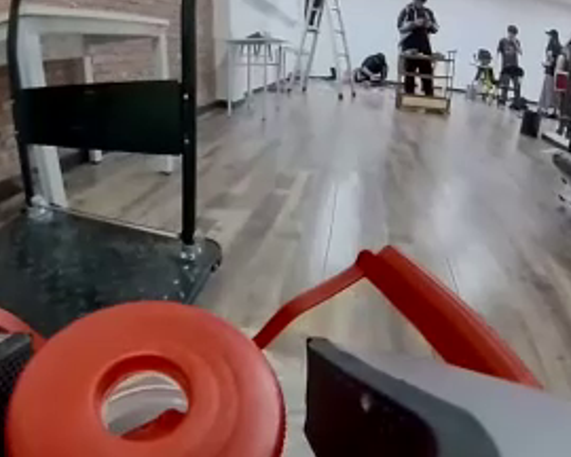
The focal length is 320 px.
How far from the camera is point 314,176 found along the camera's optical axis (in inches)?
65.53

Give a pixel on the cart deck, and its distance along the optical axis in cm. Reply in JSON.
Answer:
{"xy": [66, 265], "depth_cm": 55.2}

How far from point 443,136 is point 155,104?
287.9cm

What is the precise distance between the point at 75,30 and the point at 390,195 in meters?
1.454

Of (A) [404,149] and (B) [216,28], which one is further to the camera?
(B) [216,28]

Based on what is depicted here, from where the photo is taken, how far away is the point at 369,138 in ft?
8.251

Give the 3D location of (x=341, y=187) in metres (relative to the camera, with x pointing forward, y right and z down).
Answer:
(1.576, 0.268, -0.191)

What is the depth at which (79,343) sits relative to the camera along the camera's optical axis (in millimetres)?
79

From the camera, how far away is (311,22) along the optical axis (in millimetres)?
4533

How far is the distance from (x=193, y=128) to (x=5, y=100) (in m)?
1.172

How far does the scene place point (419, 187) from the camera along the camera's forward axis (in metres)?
1.683

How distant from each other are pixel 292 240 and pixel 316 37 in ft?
15.618

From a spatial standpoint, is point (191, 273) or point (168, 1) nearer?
point (191, 273)

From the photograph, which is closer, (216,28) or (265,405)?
(265,405)

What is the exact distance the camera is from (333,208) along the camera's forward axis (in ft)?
4.456

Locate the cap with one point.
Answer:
(144, 430)

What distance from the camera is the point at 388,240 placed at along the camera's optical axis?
118.3 cm

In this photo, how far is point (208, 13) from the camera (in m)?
2.772

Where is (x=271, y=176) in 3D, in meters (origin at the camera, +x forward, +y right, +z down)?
(1.613, -0.062, -0.256)
